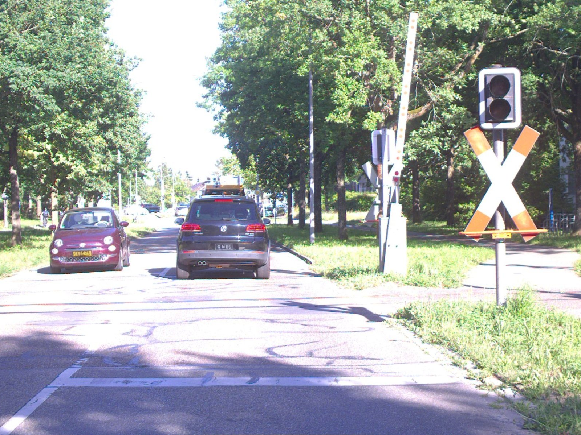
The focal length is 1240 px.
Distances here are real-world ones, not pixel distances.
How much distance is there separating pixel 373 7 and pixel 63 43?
341 inches

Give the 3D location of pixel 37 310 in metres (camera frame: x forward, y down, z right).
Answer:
(17.80, 1.32, -3.62)

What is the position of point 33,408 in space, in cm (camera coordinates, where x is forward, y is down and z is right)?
(898, 137, -186)

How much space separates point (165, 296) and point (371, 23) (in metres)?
13.5

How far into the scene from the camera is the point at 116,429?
8218mm

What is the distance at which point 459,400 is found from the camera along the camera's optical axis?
31.0 ft

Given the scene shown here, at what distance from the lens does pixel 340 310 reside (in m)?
17.1

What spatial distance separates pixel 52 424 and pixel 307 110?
129 ft

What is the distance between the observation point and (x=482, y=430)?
26.7 ft

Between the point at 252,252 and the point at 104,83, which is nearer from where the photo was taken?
the point at 252,252

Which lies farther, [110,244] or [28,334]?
[110,244]

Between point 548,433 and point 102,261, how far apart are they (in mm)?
21312

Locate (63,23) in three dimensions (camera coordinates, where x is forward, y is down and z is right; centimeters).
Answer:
(3652, -568, -668)

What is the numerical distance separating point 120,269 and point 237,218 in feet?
19.5

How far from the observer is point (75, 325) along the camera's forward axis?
51.0ft

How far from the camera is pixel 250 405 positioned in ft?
29.7

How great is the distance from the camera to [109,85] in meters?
35.1

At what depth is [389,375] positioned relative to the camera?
10.7 metres

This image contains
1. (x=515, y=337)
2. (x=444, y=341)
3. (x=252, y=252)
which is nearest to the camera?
(x=515, y=337)

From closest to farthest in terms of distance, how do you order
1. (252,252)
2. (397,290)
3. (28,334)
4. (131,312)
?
(28,334)
(131,312)
(397,290)
(252,252)

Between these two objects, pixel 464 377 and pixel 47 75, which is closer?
pixel 464 377

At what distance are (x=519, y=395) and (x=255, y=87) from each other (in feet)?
118

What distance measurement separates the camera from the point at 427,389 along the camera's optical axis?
32.3 feet
